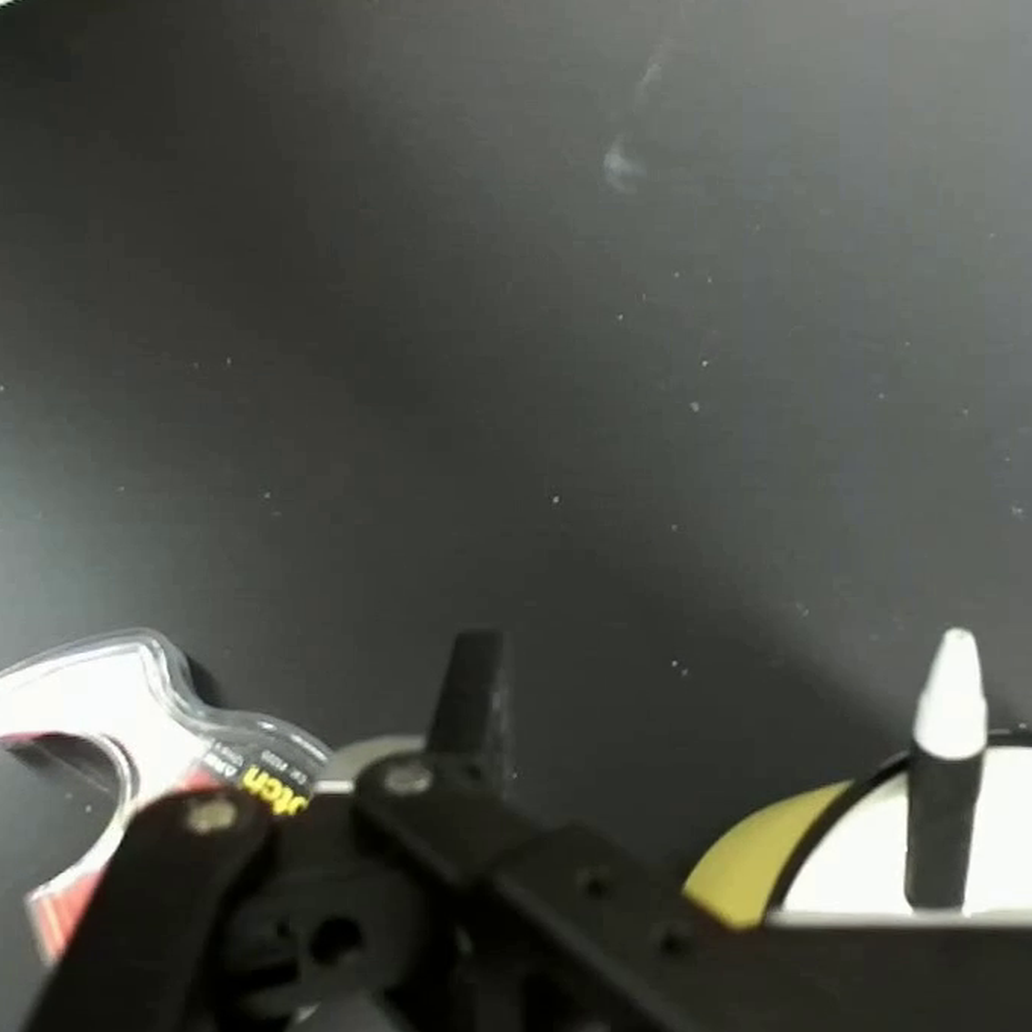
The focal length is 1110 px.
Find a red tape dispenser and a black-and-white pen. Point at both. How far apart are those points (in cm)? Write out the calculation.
Red tape dispenser: at (102, 690), depth ≈ 22.6 cm
Black-and-white pen: at (950, 713), depth ≈ 16.5 cm
Difference in the image plane ≈ 15.3 cm
Depth difference = 22.6 − 16.5 = 6.1 cm
Total distance = √(difference in the image plane² + depth difference²) = √(15.3² + 6.1²) = 16.5 cm
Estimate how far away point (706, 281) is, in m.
0.298
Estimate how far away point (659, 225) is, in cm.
30.1
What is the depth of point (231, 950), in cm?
9.5
